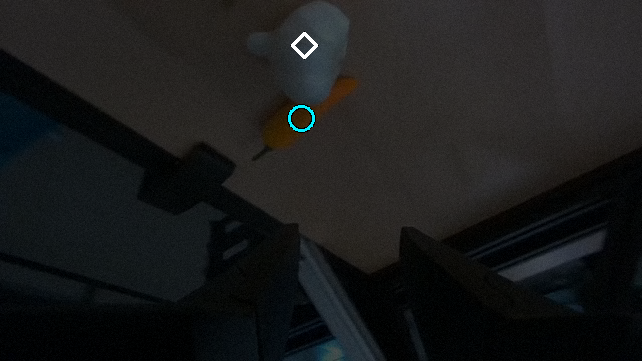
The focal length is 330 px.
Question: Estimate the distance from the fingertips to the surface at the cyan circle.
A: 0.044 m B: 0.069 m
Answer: B: 0.069 m

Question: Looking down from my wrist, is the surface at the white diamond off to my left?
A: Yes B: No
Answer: A: Yes

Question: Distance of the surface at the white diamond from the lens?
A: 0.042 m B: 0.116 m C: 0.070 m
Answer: B: 0.116 m

